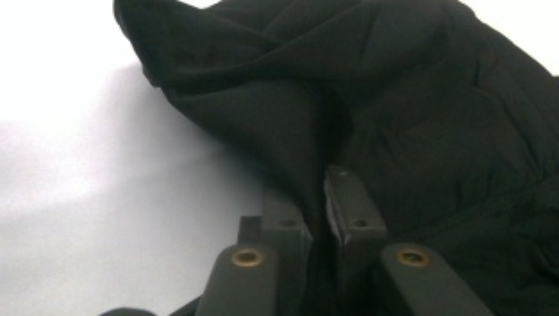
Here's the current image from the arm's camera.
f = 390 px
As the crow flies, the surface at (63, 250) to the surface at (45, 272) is 0.7 centimeters.
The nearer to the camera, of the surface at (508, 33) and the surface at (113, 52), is the surface at (113, 52).
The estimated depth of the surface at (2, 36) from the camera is 13.6 centimeters.
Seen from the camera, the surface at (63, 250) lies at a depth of 10.9 centimeters.
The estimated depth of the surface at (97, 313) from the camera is 10.4 centimeters.
